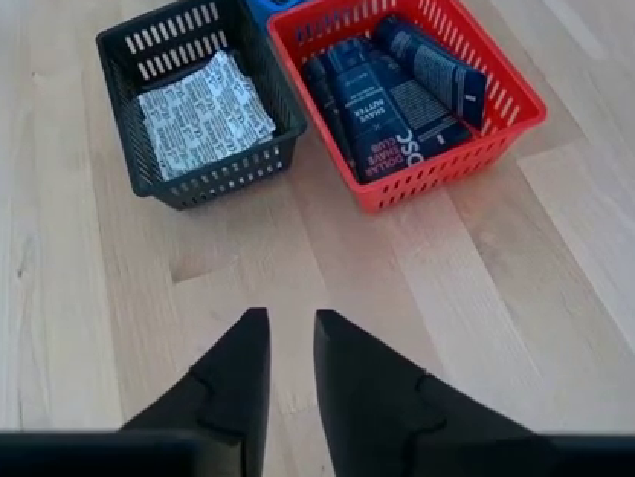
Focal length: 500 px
If you counted objects on each side of the photo's vertical midline, which side's count, right or left, would leave out the black basket near (154, 49)? right
In a horizontally flipped, selfie-style version of this photo, is the black basket near (154, 49) on the left or right? right
